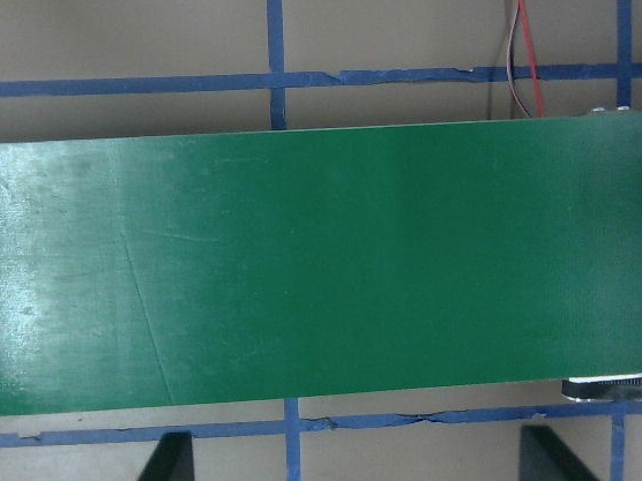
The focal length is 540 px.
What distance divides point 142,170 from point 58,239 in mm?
60

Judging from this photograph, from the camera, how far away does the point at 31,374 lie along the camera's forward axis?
0.29 metres

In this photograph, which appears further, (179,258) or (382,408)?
(382,408)

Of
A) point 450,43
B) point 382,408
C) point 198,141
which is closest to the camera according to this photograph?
point 198,141

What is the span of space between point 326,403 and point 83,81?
0.897 feet

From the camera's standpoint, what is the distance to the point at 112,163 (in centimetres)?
28.9

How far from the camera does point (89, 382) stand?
0.30 meters

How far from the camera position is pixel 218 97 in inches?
14.01

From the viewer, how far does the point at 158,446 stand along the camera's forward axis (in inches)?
5.29

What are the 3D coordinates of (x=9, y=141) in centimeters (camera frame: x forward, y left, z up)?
(35.1, 20.5, 6.6)

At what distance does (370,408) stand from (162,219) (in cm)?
20.1

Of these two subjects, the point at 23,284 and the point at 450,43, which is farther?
the point at 450,43

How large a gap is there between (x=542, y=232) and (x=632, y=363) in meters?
0.09

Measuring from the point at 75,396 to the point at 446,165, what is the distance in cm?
24.3

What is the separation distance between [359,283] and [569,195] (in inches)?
5.05

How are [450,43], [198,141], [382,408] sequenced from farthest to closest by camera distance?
[382,408] > [450,43] > [198,141]

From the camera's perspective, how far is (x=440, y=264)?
304 millimetres

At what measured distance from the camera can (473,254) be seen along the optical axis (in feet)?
1.00

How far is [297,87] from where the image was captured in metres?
0.36

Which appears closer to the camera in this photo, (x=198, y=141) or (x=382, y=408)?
(x=198, y=141)

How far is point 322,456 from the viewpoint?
0.39m

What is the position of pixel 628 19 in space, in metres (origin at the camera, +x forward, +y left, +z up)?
(0.366, -0.208, 0.150)

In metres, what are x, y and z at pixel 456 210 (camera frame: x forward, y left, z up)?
(0.302, -0.076, 0.017)
